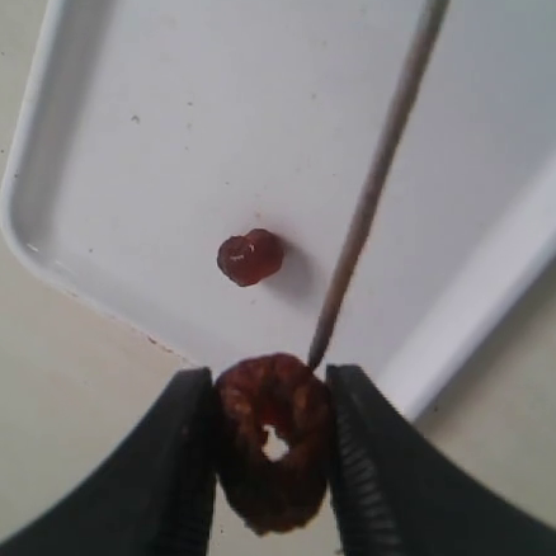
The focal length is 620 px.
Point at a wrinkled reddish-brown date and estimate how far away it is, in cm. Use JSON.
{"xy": [268, 390], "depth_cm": 11.0}
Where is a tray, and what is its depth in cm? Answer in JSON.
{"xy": [203, 107], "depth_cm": 22.9}
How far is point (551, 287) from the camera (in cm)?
21.8
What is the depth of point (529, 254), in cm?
21.1
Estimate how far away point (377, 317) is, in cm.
24.2
